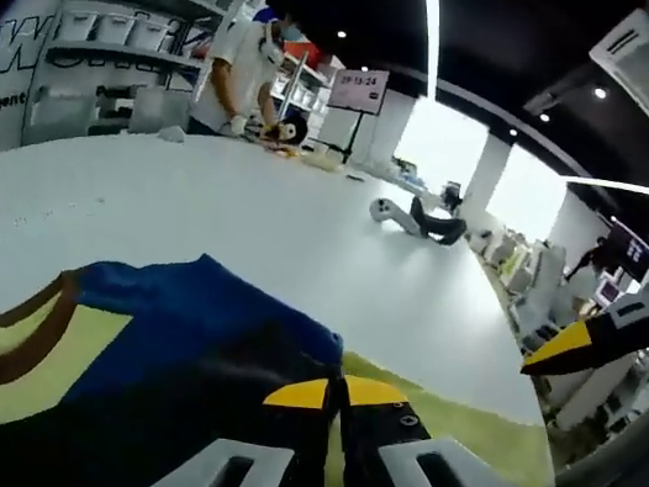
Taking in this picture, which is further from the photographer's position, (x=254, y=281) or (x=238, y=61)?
(x=238, y=61)

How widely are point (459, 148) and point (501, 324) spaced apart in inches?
220.73

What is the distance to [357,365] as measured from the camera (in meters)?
0.166

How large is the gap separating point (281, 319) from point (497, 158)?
239.70 inches

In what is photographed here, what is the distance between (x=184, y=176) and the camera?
42.1 cm

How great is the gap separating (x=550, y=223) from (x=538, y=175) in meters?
1.092

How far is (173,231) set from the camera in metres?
0.249

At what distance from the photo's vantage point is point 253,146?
1.093 metres

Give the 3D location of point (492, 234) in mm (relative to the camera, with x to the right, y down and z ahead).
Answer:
(3505, -239, 4663)

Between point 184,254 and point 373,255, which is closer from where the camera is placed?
point 184,254

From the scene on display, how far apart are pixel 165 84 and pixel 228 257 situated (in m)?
2.897

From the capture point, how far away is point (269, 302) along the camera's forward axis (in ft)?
0.619

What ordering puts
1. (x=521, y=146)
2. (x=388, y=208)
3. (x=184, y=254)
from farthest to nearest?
(x=521, y=146)
(x=388, y=208)
(x=184, y=254)

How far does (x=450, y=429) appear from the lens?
137 mm

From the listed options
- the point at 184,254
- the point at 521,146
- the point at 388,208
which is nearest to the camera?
the point at 184,254

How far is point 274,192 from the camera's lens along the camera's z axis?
0.505m

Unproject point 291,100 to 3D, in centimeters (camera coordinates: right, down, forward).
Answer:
(-46.8, -206.1, 334.9)

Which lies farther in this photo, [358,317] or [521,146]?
[521,146]

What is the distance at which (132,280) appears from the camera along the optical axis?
15.7cm

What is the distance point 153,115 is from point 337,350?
2.151 metres

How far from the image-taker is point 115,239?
0.195m

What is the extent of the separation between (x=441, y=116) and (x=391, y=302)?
5.871 m

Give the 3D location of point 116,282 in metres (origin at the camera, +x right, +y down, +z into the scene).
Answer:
(-0.152, 0.025, 0.146)
